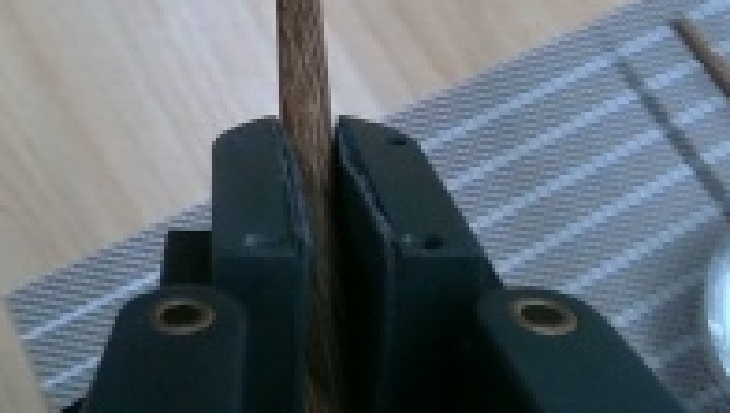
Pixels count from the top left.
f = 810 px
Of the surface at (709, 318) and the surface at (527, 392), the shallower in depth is the surface at (527, 392).
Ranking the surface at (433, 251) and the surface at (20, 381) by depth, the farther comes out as the surface at (20, 381).
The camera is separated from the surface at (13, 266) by 8 inches.
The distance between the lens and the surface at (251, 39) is 9 inches.
